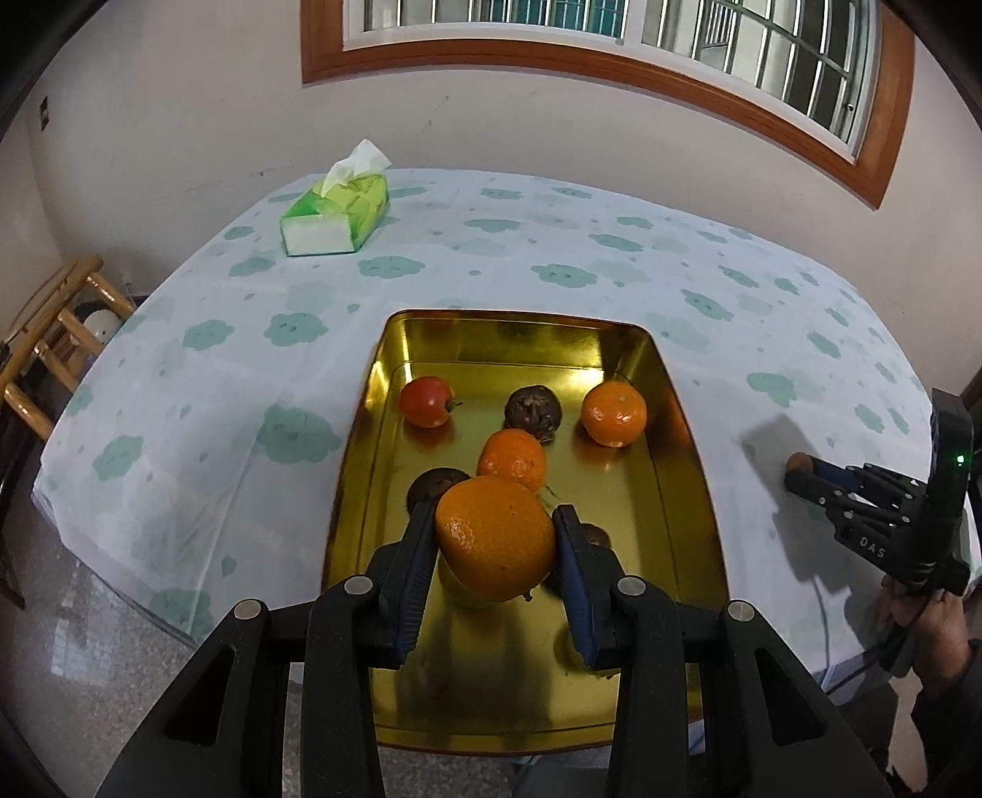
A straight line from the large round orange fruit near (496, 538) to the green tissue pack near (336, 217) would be 379 mm long.
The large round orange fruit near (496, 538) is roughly 32 mm across.
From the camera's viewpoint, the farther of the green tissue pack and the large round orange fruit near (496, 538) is the green tissue pack.
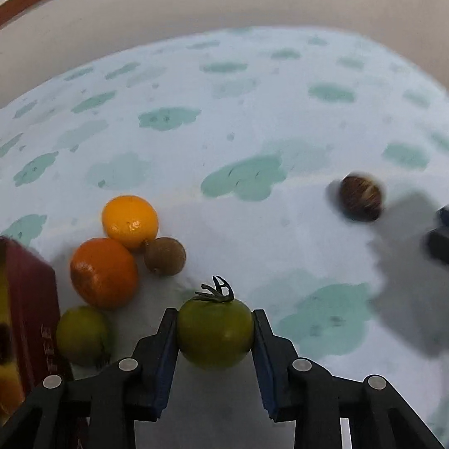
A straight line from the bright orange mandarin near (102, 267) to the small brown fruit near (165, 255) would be 36 mm long.
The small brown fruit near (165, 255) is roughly 25 mm across.
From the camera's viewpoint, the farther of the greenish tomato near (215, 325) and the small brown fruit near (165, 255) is the small brown fruit.
